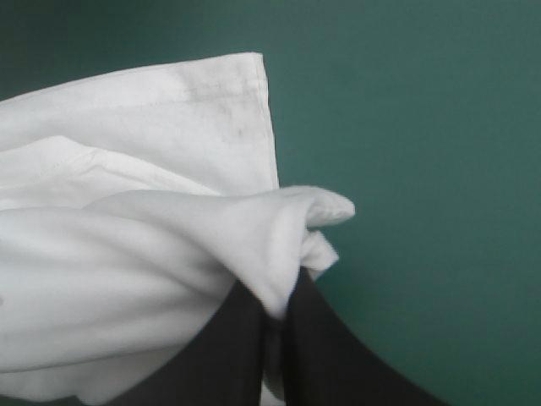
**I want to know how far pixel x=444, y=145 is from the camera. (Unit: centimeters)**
23.5 centimetres.

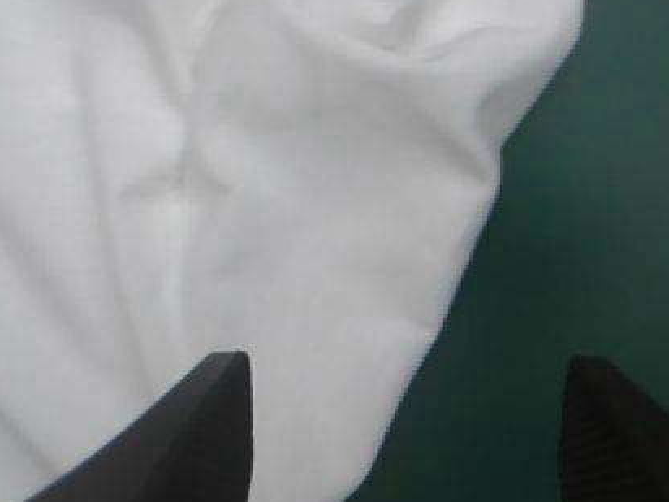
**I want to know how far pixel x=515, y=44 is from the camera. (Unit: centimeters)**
20.1 centimetres.

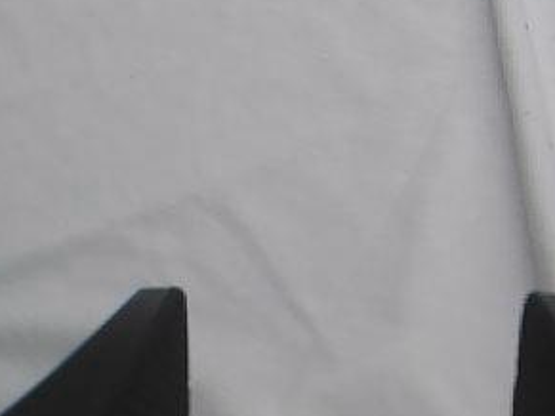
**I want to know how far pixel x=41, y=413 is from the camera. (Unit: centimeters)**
9.1 centimetres.

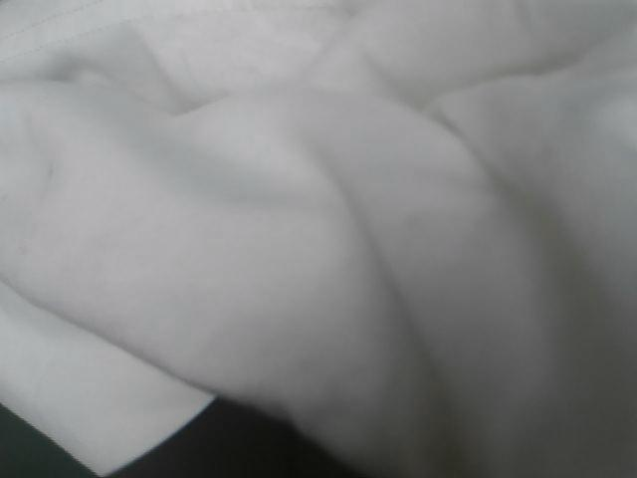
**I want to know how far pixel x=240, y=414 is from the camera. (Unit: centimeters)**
7.5 centimetres.

